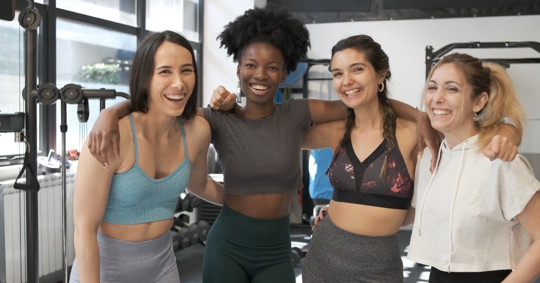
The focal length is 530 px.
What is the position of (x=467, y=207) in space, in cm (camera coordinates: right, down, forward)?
(56, 19, 150)

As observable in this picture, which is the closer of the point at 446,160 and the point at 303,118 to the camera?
the point at 446,160

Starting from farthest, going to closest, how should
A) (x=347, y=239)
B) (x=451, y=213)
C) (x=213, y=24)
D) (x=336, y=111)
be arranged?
1. (x=213, y=24)
2. (x=336, y=111)
3. (x=347, y=239)
4. (x=451, y=213)

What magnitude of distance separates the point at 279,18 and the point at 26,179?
127 centimetres

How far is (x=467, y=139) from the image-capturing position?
1582 mm

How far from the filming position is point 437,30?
6.41m

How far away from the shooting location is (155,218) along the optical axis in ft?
5.61

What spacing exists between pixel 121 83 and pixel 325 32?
2.75 m

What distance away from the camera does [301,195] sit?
6.69 m

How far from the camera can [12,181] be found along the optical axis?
3732mm

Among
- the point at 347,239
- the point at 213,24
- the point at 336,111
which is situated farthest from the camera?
the point at 213,24

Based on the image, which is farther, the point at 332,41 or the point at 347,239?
the point at 332,41

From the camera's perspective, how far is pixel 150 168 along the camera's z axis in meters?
1.69

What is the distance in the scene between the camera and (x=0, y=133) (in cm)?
243

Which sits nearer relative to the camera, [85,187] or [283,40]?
[85,187]

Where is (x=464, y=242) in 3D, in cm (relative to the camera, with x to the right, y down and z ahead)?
(56, 29, 151)

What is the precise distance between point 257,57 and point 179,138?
566 millimetres

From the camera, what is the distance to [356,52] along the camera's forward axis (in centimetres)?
193

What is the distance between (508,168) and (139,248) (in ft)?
3.69

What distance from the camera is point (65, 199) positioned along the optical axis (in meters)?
2.64

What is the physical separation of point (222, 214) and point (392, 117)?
797mm

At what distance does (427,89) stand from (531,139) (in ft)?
13.9

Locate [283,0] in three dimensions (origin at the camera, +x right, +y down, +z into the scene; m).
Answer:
(0.18, -1.85, 6.93)
